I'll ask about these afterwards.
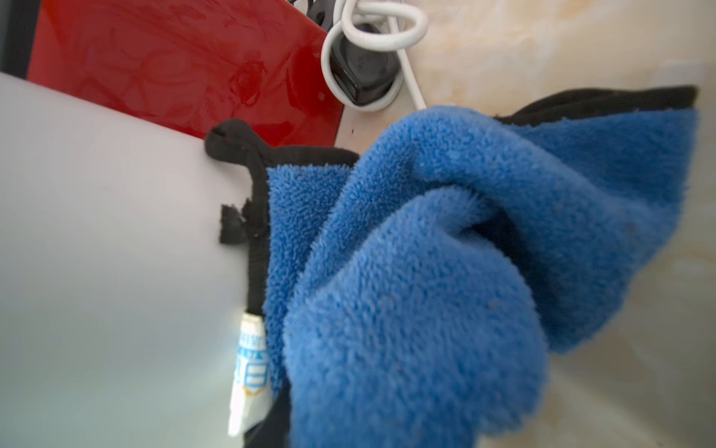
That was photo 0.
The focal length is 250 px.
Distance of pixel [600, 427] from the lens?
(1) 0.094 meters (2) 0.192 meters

(1)

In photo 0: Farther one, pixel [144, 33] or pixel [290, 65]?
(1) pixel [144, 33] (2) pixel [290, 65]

(2)

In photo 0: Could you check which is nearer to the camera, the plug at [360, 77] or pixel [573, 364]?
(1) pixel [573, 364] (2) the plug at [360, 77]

(1)

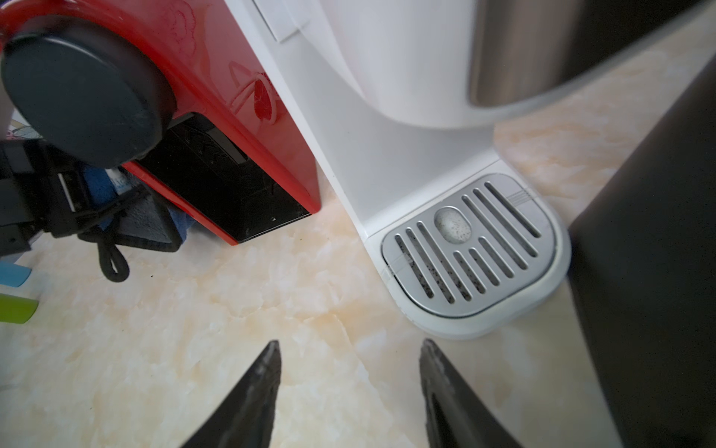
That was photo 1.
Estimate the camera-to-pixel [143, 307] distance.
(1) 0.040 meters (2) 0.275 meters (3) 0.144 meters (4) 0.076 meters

(2)

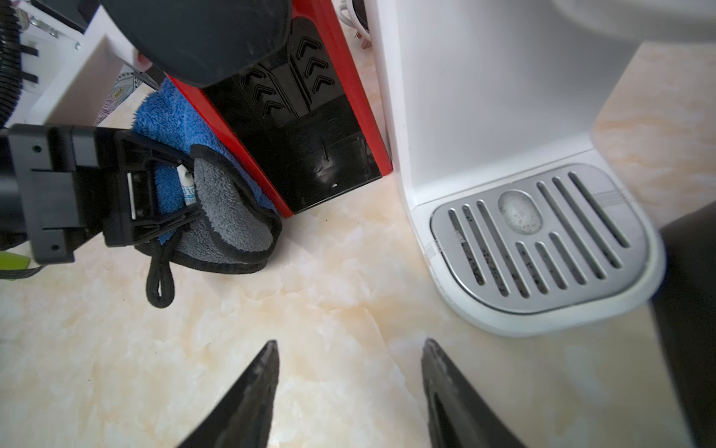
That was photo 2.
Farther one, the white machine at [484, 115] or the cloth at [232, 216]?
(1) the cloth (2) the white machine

(1)

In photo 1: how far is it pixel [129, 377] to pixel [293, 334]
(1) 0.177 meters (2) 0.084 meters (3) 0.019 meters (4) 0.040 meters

(1)

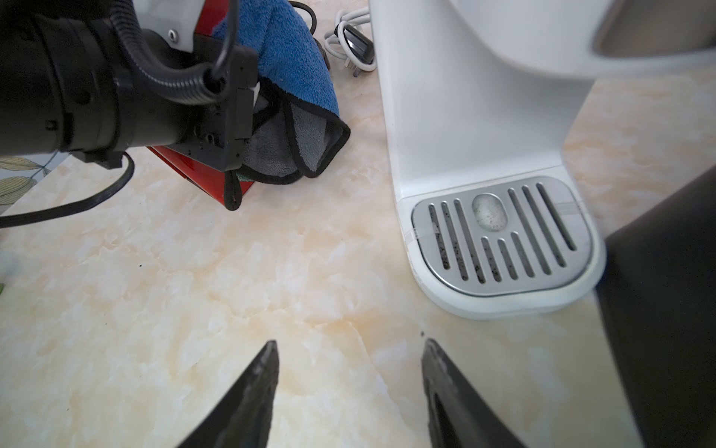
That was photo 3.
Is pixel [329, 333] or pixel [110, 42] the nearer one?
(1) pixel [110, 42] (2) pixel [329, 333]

(1)

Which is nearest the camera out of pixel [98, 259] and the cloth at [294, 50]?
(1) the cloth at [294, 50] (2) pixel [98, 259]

(1)

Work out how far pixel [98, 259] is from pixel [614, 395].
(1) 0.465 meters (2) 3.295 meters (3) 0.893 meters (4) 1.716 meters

(1)

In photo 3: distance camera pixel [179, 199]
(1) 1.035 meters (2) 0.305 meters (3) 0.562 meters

(2)

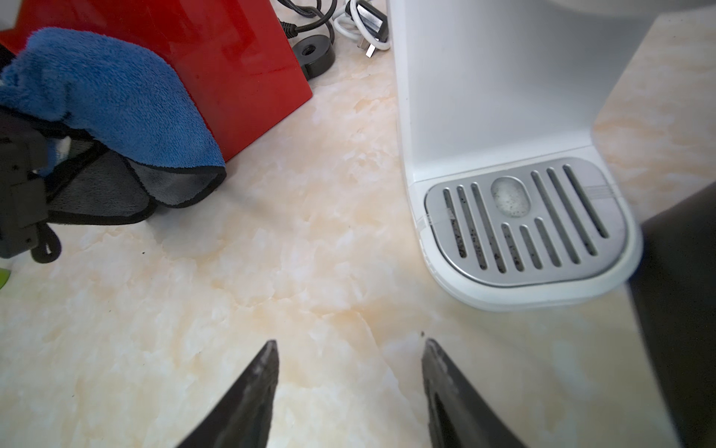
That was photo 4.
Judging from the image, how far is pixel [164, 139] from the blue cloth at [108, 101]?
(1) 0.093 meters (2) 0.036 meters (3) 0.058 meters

(2)

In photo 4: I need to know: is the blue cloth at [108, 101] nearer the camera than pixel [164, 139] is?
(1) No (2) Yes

(2)

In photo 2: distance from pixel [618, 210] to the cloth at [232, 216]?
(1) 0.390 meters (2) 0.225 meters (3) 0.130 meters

(2)

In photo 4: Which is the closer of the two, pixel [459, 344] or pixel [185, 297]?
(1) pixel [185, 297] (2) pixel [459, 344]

(2)

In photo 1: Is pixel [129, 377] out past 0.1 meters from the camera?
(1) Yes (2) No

(1)

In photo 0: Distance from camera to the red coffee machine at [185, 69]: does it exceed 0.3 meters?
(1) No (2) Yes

(1)

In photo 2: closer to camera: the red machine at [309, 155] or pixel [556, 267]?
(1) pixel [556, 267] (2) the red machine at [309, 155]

(1)

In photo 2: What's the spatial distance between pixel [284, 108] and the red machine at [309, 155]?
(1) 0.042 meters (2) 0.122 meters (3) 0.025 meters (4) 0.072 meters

(1)

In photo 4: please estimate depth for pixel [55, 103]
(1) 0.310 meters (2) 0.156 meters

(2)

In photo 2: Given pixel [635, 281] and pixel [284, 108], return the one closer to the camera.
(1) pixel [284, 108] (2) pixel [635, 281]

(2)

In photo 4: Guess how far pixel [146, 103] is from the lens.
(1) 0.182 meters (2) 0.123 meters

(1)

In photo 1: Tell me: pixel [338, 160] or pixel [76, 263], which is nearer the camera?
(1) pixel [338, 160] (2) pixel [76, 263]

(1)

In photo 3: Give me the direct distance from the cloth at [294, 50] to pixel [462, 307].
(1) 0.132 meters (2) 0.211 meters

(2)

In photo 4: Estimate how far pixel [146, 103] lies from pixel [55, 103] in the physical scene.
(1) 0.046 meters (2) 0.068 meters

(1)

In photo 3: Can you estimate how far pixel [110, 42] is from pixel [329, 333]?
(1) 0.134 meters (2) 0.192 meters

(2)

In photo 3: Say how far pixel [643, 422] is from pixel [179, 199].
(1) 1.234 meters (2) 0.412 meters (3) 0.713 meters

(2)

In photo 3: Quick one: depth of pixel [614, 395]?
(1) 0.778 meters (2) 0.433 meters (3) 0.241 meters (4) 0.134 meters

(4)

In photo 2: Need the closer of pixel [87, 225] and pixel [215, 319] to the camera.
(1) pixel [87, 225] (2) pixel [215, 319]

(1)

